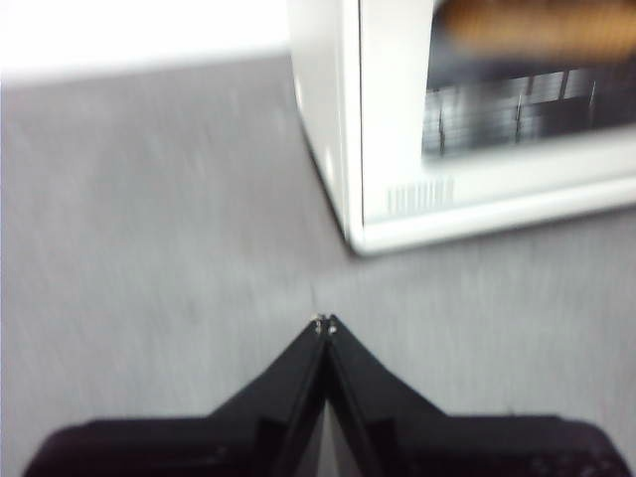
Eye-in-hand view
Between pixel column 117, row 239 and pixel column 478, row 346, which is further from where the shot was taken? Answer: pixel column 117, row 239
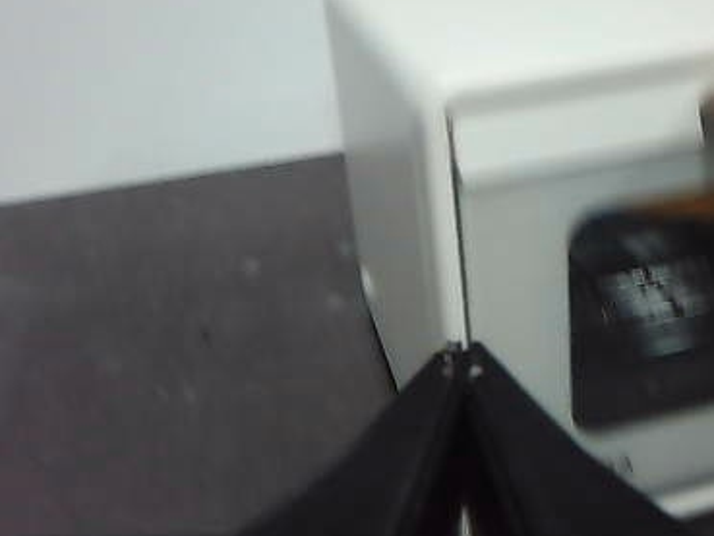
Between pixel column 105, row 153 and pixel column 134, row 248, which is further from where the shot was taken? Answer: pixel column 105, row 153
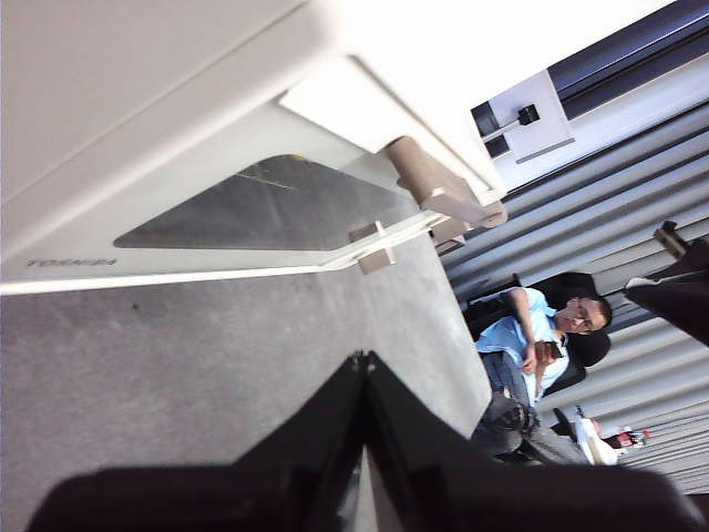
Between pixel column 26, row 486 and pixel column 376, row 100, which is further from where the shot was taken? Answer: pixel column 26, row 486
